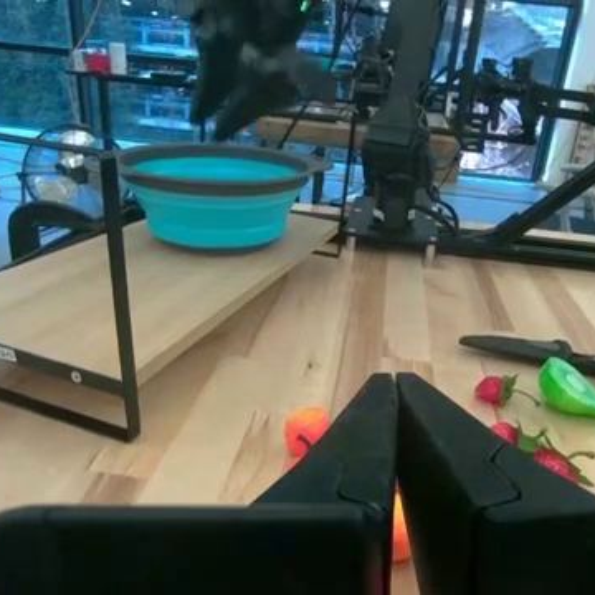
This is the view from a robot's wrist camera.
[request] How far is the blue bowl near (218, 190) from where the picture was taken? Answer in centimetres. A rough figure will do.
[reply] 48 centimetres.
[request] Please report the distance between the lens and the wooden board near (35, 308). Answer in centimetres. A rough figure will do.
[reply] 40 centimetres.
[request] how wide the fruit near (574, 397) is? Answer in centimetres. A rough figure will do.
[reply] 3 centimetres.
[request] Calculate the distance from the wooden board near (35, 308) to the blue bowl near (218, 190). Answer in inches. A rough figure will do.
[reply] 7 inches.
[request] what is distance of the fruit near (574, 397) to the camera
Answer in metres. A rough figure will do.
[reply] 0.41 metres.
